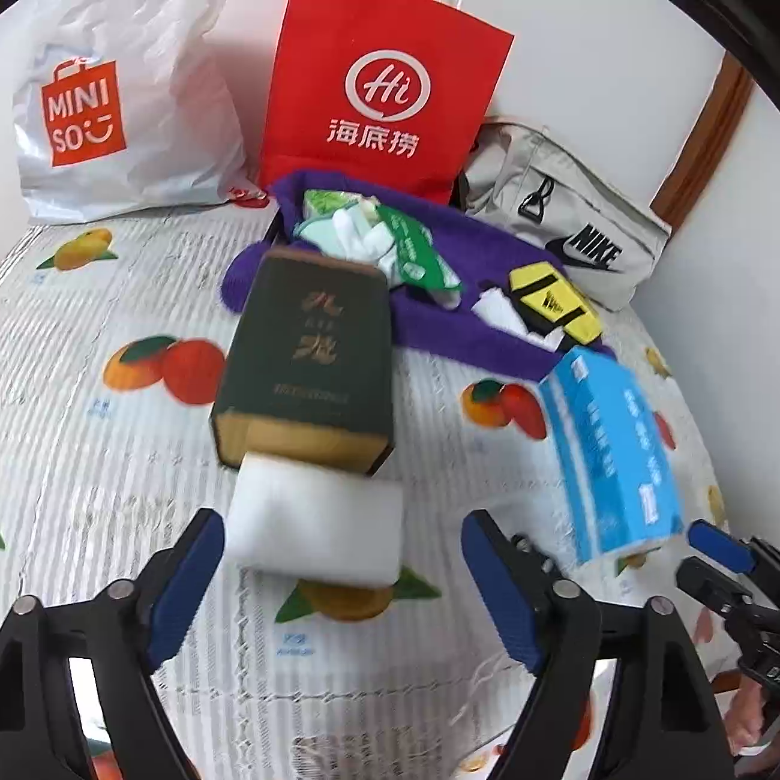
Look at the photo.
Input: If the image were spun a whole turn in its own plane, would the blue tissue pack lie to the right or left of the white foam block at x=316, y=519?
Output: right
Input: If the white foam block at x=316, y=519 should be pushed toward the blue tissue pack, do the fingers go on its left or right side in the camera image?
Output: left
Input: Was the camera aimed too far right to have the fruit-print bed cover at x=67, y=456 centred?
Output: yes
